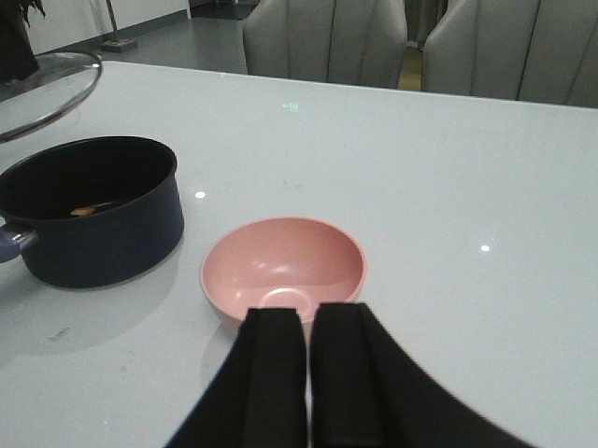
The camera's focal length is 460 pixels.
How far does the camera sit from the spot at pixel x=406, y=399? ~7.6 centimetres.
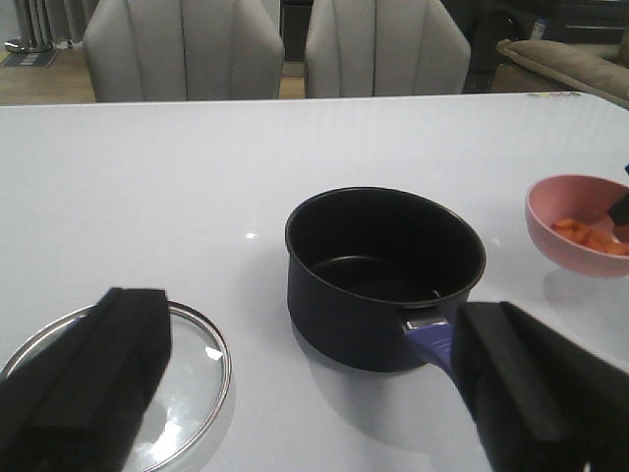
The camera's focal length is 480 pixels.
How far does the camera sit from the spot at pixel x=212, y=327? ~42.4 centimetres.
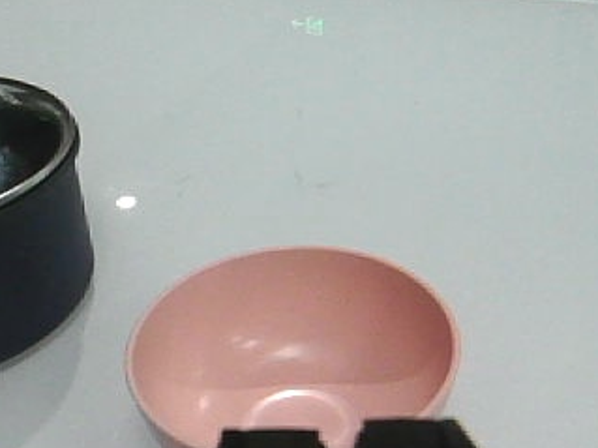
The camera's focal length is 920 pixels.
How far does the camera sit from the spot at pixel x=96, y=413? ~42.6 centimetres.
